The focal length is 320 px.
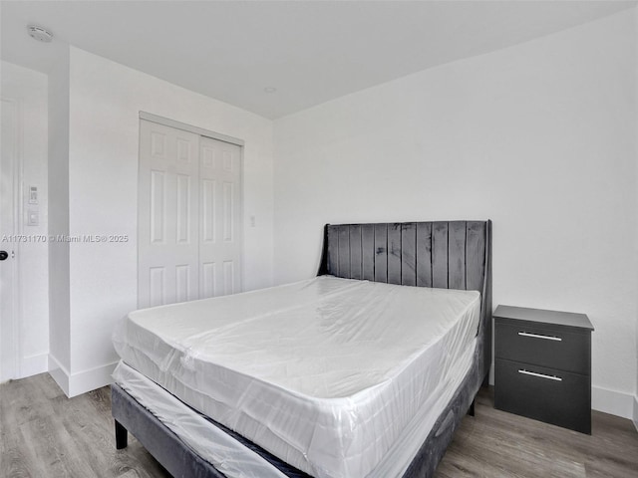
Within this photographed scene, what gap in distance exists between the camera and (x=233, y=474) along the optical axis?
39.8 inches

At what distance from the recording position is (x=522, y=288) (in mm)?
2307

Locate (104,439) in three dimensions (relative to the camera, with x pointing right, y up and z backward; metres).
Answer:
(-1.21, -1.13, -1.78)

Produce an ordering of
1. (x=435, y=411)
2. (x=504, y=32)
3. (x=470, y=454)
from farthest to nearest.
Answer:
(x=504, y=32), (x=470, y=454), (x=435, y=411)

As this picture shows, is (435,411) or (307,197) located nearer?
(435,411)

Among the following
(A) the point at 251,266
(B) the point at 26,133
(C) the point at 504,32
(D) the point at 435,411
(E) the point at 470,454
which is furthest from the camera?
(A) the point at 251,266

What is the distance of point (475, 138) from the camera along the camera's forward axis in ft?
8.21

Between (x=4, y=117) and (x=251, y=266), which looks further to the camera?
(x=251, y=266)

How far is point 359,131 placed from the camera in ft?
10.3

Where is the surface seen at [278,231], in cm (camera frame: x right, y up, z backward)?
(-50, 9, -391)

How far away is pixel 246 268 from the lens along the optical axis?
3.67 metres

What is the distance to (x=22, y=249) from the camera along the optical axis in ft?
8.58

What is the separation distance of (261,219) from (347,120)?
151 cm

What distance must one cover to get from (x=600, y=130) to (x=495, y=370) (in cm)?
169

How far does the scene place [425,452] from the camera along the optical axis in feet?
3.86

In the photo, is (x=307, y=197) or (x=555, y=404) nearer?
(x=555, y=404)

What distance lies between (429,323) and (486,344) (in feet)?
3.38

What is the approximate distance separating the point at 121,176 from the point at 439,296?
104 inches

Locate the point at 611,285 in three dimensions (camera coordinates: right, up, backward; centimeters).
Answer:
(186, -29, -201)

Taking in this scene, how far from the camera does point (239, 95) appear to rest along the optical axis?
321 centimetres

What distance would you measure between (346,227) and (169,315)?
1.88 m

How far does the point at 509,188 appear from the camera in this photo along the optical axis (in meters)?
2.36

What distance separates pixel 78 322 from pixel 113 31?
2.09 meters
